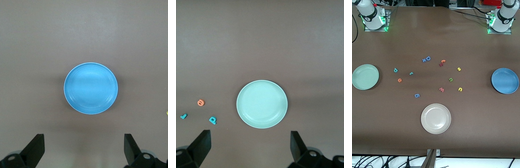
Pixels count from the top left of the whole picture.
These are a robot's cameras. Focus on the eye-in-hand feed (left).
- jaw tip to the blue plate at (91,88) distance: 353mm
